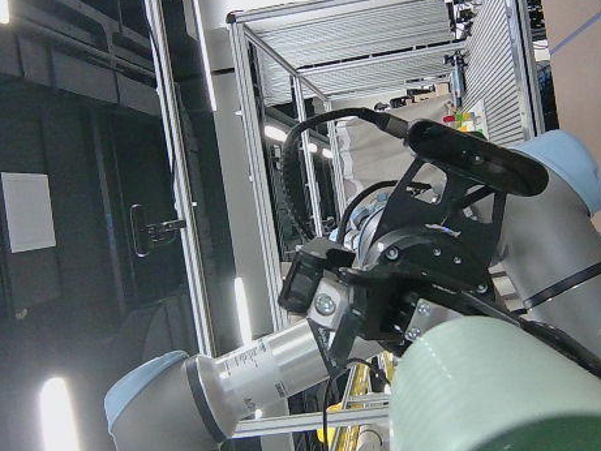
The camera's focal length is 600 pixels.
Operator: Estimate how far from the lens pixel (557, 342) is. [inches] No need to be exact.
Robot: approx. 12 inches
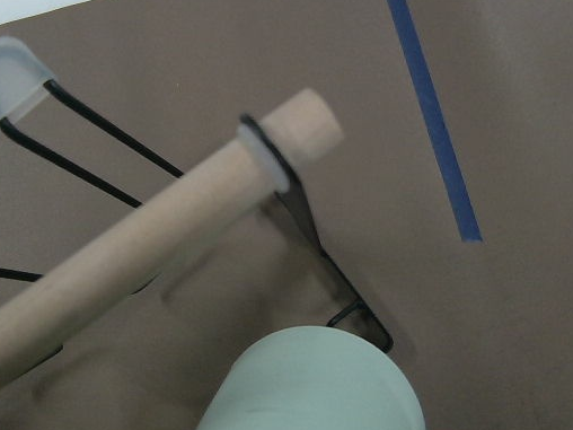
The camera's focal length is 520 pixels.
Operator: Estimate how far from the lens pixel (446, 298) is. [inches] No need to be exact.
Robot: approx. 11 inches
